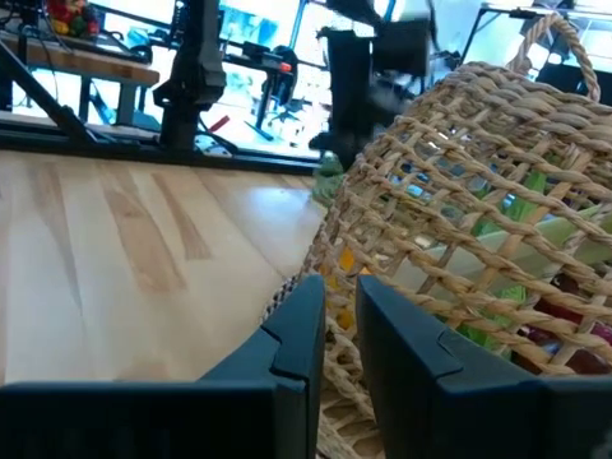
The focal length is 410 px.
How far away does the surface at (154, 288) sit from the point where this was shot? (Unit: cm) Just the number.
35.9
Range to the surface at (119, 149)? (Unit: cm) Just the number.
59.5
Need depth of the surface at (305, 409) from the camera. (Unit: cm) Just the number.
6.2
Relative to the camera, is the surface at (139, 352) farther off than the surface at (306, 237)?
No.
